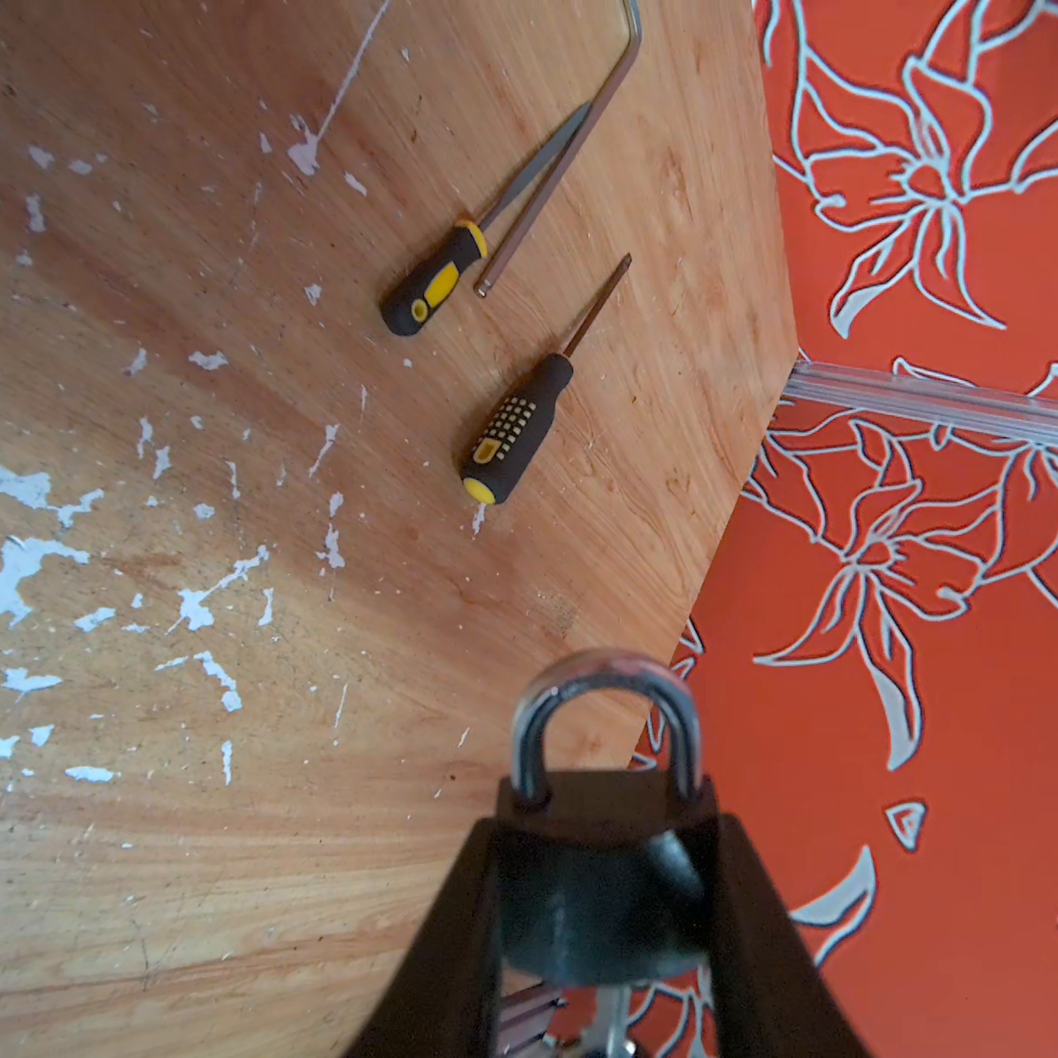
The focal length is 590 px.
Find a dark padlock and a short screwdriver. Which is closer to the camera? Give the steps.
Dark padlock: pixel (600, 875), depth ~ 7.9 cm
Short screwdriver: pixel (518, 428), depth ~ 30.8 cm
Compare the depths: 7.9 < 30.8
Closer to the camera: dark padlock
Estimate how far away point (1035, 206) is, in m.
0.503
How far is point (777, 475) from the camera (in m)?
0.784
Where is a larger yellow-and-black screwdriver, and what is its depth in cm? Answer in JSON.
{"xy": [424, 288], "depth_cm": 25.1}
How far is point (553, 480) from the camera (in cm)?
38.6
